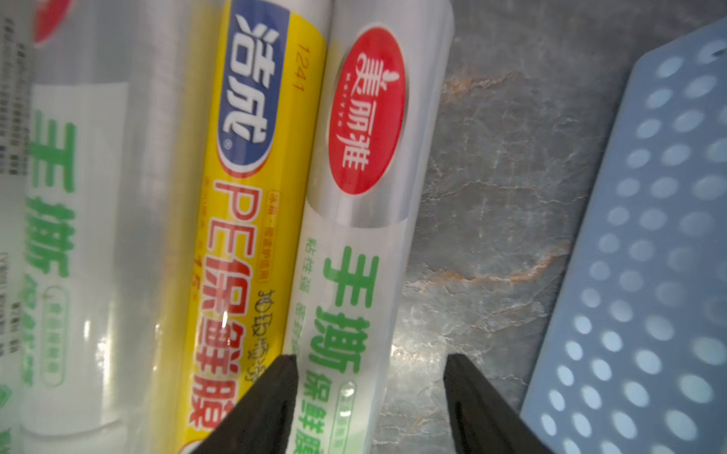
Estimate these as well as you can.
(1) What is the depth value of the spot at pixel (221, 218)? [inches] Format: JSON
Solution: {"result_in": 3.6}
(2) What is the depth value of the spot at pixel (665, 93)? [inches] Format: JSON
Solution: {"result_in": 5.1}
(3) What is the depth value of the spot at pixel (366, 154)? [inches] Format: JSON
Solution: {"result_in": 3.3}
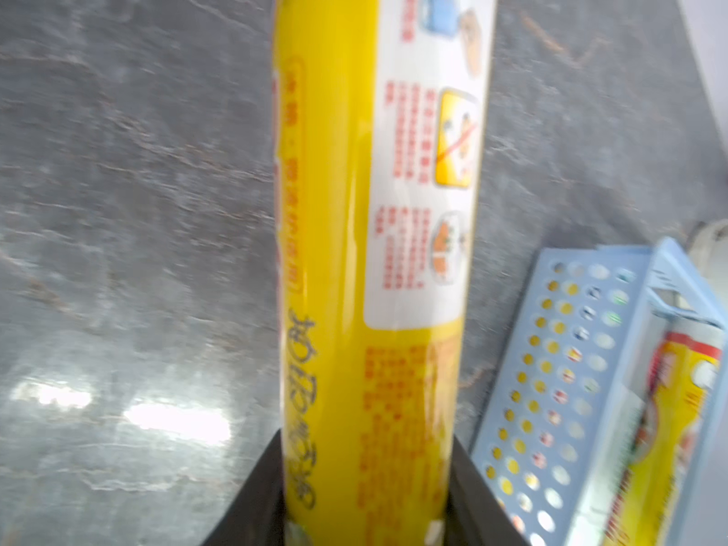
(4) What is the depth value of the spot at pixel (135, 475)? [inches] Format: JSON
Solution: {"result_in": 5.8}
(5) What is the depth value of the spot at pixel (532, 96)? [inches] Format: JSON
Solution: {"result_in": 10.2}
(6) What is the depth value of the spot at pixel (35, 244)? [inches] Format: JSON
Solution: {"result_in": 4.7}
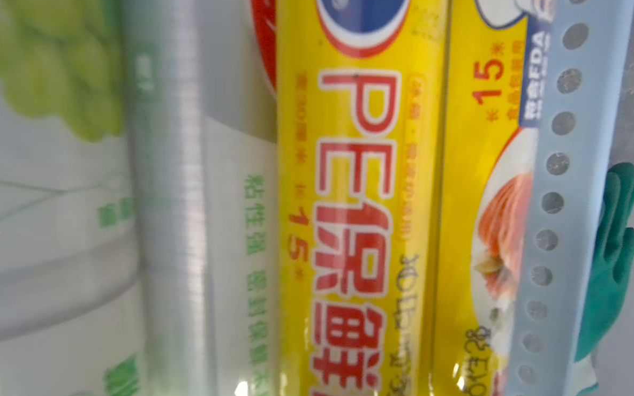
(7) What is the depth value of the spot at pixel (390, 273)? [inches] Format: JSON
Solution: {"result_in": 3.2}
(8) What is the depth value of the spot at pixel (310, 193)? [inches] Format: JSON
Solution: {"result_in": 3.2}
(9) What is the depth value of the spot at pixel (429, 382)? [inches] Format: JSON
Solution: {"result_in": 4.2}
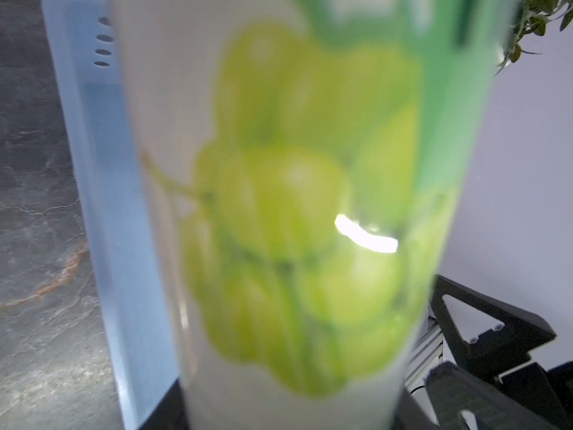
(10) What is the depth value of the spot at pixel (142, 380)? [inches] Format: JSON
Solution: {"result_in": 7.9}
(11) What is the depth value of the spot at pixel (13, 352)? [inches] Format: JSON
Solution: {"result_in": 6.0}
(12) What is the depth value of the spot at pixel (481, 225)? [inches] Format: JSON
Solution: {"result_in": 21.5}
